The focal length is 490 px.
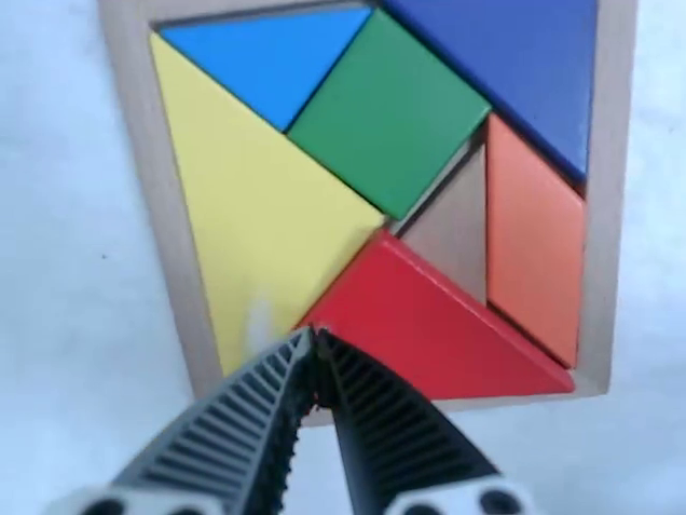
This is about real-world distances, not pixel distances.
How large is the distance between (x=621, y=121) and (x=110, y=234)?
13.3 centimetres

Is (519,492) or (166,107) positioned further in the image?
(166,107)

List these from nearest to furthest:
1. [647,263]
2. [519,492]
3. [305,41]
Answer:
[519,492] → [305,41] → [647,263]

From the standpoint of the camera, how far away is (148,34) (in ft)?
0.37

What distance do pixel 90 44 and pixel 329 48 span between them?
5.8cm

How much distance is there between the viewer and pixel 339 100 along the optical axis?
4.47 inches

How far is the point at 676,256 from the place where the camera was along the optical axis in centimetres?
13.3

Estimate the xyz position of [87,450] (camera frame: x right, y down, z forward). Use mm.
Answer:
(-78, 59, 150)

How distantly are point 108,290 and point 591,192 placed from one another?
130 mm

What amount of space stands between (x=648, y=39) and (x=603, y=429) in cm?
11.0

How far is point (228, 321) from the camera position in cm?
13.1

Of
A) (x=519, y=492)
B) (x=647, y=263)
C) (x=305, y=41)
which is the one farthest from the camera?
(x=647, y=263)

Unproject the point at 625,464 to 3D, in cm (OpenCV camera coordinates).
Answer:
(8.9, 6.5, 15.3)

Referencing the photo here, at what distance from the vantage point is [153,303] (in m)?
0.14

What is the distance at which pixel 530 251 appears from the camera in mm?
126

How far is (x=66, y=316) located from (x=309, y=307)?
68 mm

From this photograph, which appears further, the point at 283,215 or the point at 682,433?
the point at 682,433

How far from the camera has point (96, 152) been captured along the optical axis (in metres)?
0.12

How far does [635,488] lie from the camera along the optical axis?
0.16m

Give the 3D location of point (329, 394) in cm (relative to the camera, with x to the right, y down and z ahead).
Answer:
(-0.3, 3.1, 10.9)

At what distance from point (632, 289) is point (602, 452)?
2.13 inches

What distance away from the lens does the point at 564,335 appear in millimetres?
133
